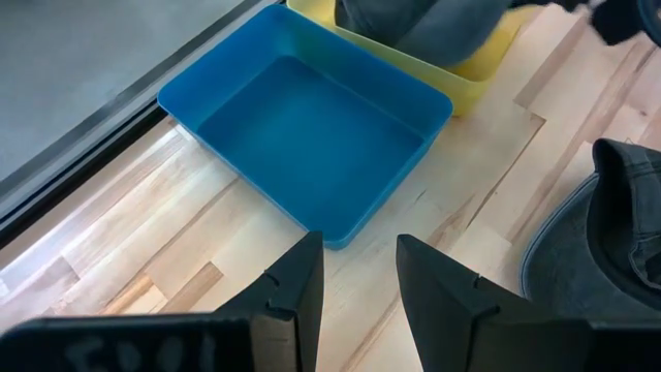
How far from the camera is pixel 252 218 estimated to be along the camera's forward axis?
14.25 inches

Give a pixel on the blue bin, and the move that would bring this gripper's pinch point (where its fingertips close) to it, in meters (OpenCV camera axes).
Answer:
(311,135), offset (-0.037, -0.082, 0.293)

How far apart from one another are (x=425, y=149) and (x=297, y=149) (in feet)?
0.47

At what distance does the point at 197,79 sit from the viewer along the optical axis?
382mm

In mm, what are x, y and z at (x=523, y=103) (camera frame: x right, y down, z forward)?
(232, -103, 406)

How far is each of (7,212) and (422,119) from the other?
476 millimetres

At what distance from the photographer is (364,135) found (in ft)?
1.31

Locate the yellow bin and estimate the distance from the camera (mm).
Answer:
[460,87], 348 mm

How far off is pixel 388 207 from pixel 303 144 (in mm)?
126

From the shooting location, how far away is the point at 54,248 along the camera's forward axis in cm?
35.9

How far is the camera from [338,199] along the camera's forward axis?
0.37 metres

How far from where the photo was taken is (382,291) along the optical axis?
32.4cm

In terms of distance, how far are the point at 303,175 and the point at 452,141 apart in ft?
0.59

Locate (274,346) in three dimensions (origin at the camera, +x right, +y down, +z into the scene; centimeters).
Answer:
(-0.8, 2.2, 4.7)

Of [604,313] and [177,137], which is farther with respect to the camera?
[177,137]

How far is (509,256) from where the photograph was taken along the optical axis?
331 mm

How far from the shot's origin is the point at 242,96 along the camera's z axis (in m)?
0.43

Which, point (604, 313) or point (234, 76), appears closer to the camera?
point (604, 313)
